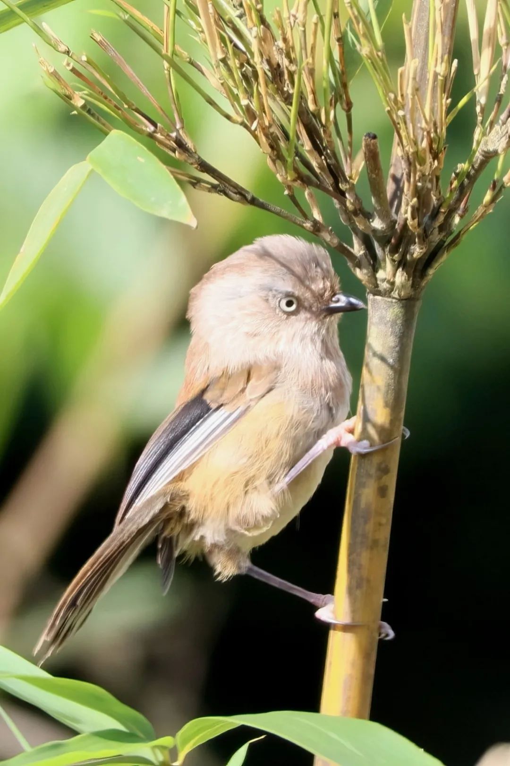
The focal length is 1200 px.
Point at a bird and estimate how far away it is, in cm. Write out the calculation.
Position in the image: (234, 424)
Edge pixels: (41, 660), (326, 253)
Size in pixels = √((326 − 41)² + (660 − 253)²) = 497 px
Physical size ≈ 11.6 cm
Depth = focal length × physical size / size in pixels = 1200 × 11.6 / 497 = 28.0 cm
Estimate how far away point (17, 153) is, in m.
0.336
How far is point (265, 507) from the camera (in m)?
0.276
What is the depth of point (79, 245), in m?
0.337
